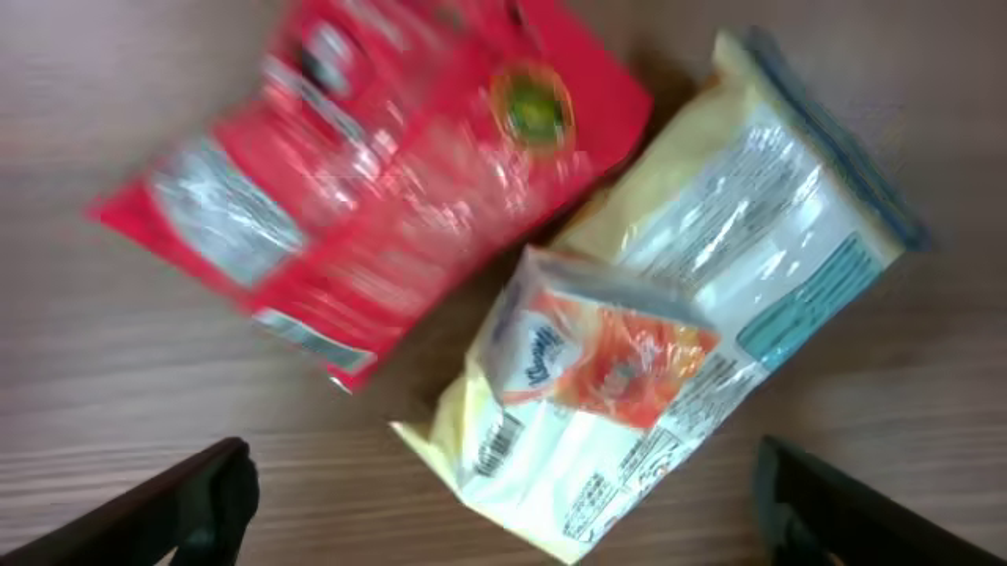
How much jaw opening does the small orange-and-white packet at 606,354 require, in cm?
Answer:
5.2 cm
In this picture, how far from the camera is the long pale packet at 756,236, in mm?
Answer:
187 mm
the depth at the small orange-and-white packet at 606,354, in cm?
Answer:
17.2 cm
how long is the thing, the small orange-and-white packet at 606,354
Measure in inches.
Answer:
3.0 in
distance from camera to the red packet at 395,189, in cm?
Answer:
14.6 cm
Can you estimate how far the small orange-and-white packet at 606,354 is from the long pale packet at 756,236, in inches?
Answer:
2.9 in
